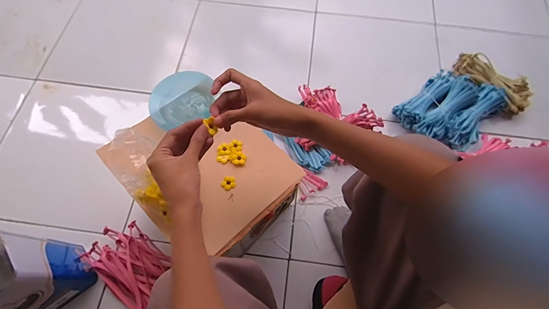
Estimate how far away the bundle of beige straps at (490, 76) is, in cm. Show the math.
Edge pixels: (459, 53), (530, 104)
Physical size ≈ 24.9 cm
Apparent size = √((530 - 459)² + (104 - 53)²) = 87 px
Focal length ≈ 300 px
Depth = focal length × physical size / apparent size = 300 × 24.9 / 87 = 85.9 cm
